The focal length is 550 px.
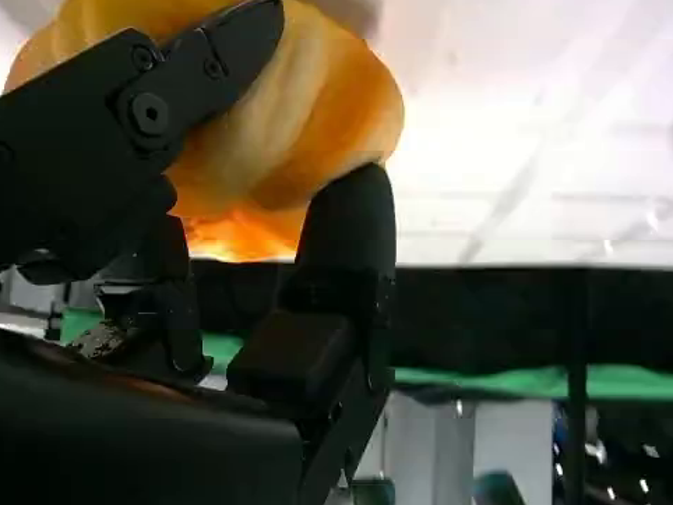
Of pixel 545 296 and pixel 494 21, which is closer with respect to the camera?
pixel 494 21

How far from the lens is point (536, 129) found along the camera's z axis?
0.734ft

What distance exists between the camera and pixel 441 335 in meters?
0.800

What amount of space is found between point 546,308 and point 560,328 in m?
0.033

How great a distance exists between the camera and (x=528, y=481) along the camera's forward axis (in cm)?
157.4

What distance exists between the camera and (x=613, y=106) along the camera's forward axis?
0.203m

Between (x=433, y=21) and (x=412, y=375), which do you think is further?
(x=412, y=375)

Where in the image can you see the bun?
[293, 105]

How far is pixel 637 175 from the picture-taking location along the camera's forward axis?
265 mm

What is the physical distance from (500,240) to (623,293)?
44.3cm

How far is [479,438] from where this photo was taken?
5.247ft

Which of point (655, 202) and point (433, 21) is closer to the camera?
point (433, 21)

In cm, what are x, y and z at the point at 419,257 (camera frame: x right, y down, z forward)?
(7.4, 0.5, 49.9)

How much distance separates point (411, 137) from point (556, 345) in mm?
628

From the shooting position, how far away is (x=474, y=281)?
2.637 ft

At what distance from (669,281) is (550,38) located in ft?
2.316

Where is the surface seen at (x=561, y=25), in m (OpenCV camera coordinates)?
(0.063, -0.063, 0.160)

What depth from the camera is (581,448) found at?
0.737m
